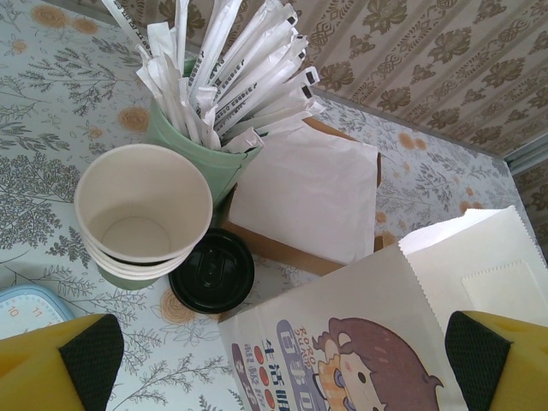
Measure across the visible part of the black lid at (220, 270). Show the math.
Real span ≈ 9.0 cm
Opposite edges: (188, 307), (244, 244)
Span in pixels = √((244 - 188)² + (307 - 244)²) = 84 px
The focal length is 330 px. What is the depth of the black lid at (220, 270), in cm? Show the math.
Depth = focal length · real span / span in pixels = 330 · 9.0 / 84 = 35.4 cm
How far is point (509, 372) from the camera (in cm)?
7.0
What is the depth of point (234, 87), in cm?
30.4
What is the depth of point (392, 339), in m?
0.151
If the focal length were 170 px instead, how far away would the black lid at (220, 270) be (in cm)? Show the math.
Depth = focal length · real span / span in pixels = 170 · 9.0 / 84 = 18.2 cm
